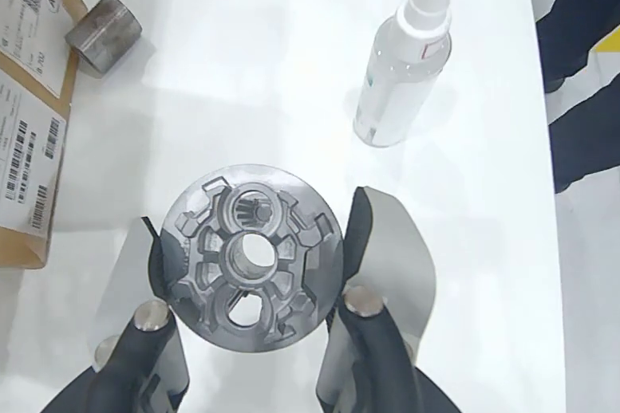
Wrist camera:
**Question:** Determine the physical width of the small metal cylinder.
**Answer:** Something like 5.3 centimetres.

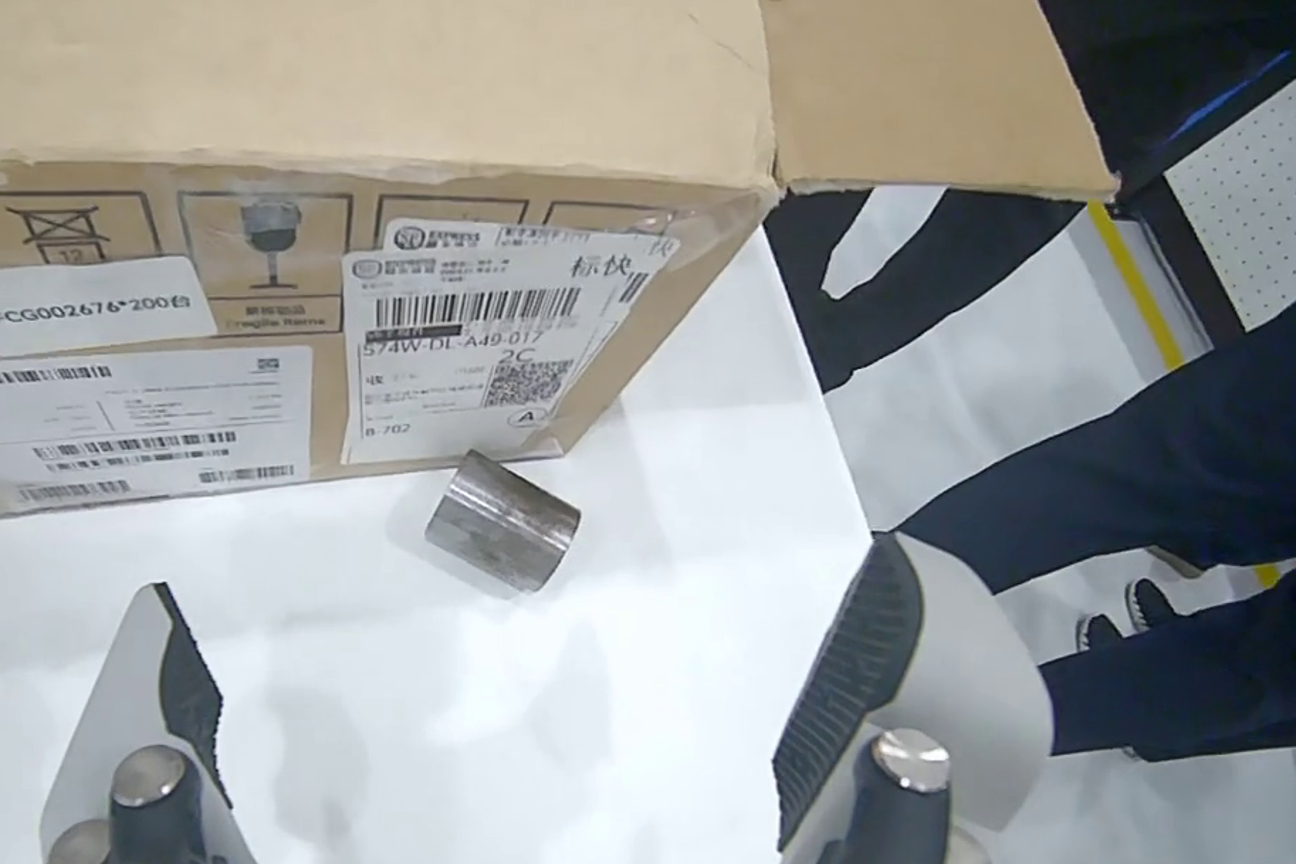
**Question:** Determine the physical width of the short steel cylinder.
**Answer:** Something like 4.8 centimetres.

